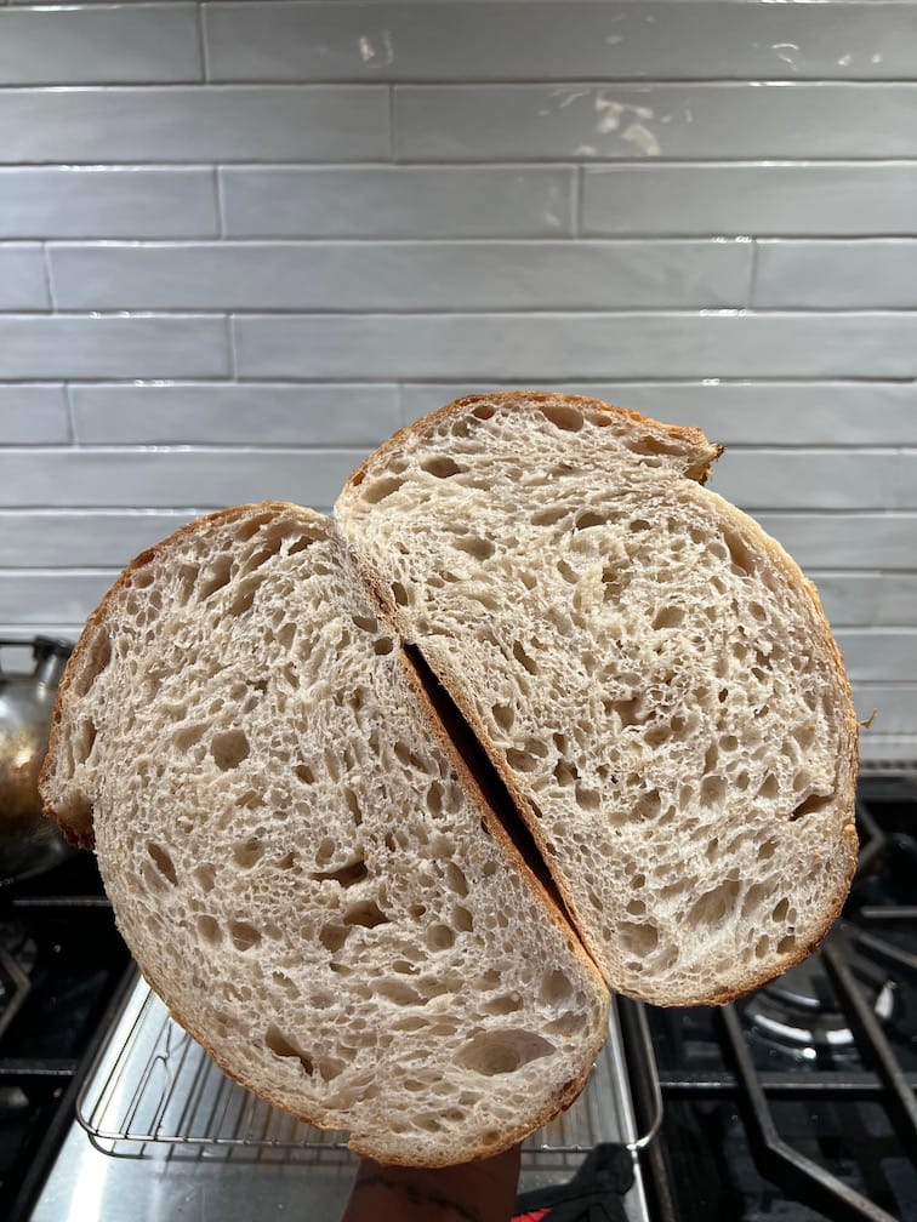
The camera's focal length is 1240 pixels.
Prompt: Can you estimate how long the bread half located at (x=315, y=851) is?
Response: about 25.0 cm

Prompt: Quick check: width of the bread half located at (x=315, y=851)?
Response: about 13.6 cm

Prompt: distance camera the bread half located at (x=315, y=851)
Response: about 44.8 cm

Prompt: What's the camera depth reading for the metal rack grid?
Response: about 50.1 cm

